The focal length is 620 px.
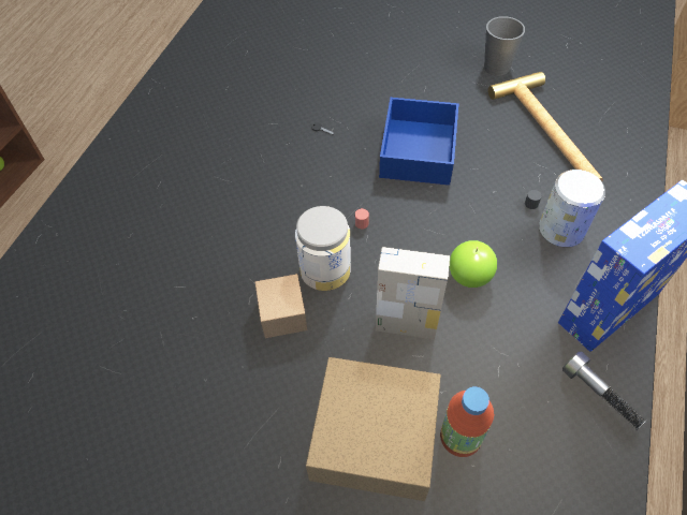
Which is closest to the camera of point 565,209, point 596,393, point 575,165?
point 596,393

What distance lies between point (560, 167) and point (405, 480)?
641 millimetres

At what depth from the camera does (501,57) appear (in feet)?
3.953

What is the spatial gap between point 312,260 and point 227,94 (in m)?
0.503

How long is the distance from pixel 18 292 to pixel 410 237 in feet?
2.061

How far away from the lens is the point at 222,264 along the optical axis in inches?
39.38

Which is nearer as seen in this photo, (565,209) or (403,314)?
(403,314)

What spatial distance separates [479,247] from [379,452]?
0.344 metres

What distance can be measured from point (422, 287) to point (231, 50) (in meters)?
0.771

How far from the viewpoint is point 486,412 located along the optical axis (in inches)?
29.04

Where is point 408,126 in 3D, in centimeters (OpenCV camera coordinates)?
(12.2, -24.7, 116.8)

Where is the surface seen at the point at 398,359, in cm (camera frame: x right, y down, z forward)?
(8.0, 14.8, 89.9)

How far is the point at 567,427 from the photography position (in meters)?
0.837

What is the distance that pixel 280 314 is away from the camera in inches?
34.86

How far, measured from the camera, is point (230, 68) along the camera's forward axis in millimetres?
1279

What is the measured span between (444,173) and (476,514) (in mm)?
546

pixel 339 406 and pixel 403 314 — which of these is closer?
pixel 339 406

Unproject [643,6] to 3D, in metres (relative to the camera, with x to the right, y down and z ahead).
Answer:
(0.660, -0.552, 1.370)

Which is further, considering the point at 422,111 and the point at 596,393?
the point at 422,111

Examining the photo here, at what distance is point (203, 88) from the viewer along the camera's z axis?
124.5 cm

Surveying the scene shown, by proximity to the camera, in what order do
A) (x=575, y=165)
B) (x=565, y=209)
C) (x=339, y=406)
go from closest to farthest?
(x=339, y=406)
(x=565, y=209)
(x=575, y=165)

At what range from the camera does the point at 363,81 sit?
1.248 m

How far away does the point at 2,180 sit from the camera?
2.162 m
